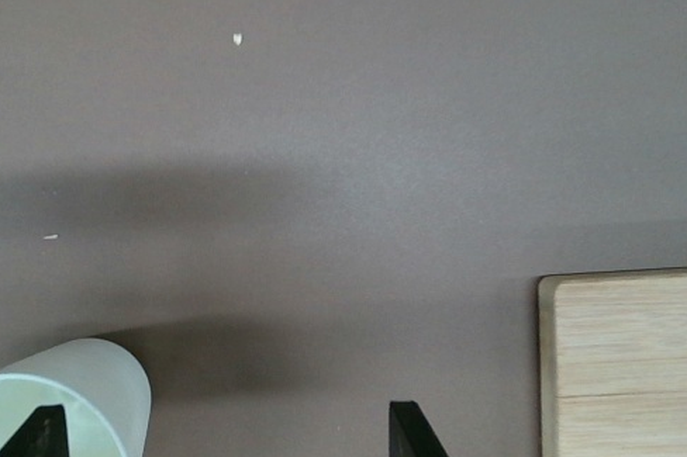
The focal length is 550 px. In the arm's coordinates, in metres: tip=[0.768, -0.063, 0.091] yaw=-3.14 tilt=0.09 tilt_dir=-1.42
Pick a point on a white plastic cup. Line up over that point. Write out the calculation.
White plastic cup: at (89, 376)
Spot straight below the gripper: (241, 334)
Offset right in the picture ≈ -0.053 m
Offset up in the picture ≈ 0.000 m
Picture right, in the arm's axes = (cos(yaw), sin(yaw)) = (cos(-3.14), sin(-3.14)) = (-1.000, -0.002)
Picture up, in the arm's axes = (-sin(yaw), cos(yaw)) = (0.002, -1.000)
Move = offset right × picture right + offset up × picture up = -0.053 × (-1.000, -0.002) + 0.000 × (0.002, -1.000) = (0.053, 0.000) m
New position = tip + move = (0.768, -0.063) + (0.053, 0.000) = (0.821, -0.063) m
Distance to move = √(0.053² + 0.000²) = 0.053 m
Lined up before the move (within 0.02 m)? 0.053 ≥ 0.02, so no
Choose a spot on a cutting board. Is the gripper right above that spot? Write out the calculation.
Cutting board: at (624, 336)
Spot straight below the gripper: (241, 334)
Offset right in the picture ≈ 0.172 m
Offset up in the picture ≈ 0.000 m
Picture right, in the arm's axes = (cos(yaw), sin(yaw)) = (cos(-3.14), sin(-3.14)) = (-1.000, -0.002)
Picture up, in the arm's axes = (-sin(yaw), cos(yaw)) = (0.002, -1.000)
Move = offset right × picture right + offset up × picture up = 0.172 × (-1.000, -0.002) + 0.000 × (0.002, -1.000) = (-0.172, 0.000) m
New position = tip + move = (0.768, -0.063) + (-0.172, 0.000) = (0.596, -0.063) m
Distance to move = √((-0.172)² + 0.000²) = 0.172 m
Lined up (within 0.02 m)? 0.172 ≥ 0.02, so no
